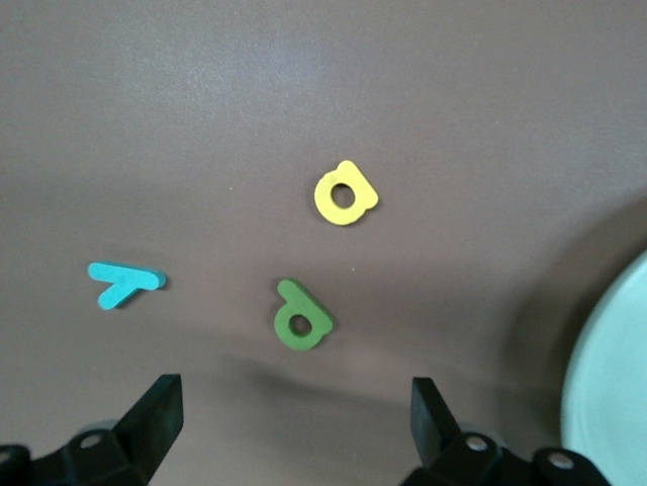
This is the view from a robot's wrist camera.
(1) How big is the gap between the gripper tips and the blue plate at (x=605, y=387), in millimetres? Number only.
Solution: 137
